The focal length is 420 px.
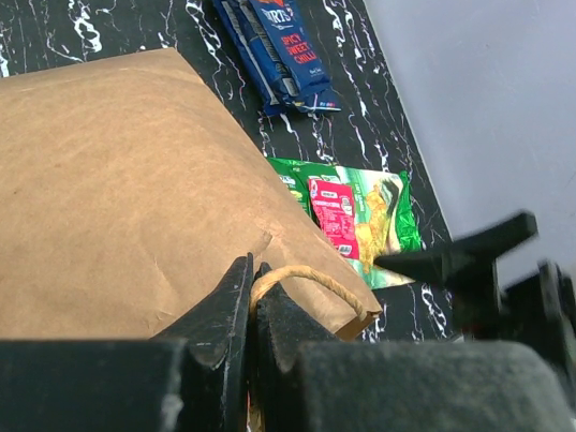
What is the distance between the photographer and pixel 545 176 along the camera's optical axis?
26.87 inches

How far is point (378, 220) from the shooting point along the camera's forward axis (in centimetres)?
62.4

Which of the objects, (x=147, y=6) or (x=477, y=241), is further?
(x=147, y=6)

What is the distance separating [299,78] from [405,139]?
0.977ft

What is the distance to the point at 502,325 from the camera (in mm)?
321

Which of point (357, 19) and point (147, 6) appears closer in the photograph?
point (147, 6)

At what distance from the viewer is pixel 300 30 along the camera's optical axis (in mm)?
633

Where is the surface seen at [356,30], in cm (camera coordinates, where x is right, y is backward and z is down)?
(12.3, -76.7, -33.5)

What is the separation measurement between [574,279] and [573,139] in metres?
0.45

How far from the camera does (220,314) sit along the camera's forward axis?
0.302ft

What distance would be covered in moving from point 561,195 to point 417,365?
0.76 meters

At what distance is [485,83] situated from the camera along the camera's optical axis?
719 millimetres

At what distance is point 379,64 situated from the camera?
0.78 meters

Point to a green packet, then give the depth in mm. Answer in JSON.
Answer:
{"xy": [352, 208], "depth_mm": 597}

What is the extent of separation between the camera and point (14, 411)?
0.03 m

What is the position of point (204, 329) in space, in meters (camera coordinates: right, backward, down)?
(-0.017, -0.083, 0.023)

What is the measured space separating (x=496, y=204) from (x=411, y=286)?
225 millimetres

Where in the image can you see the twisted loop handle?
(314, 276)

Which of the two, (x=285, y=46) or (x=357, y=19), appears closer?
(x=285, y=46)
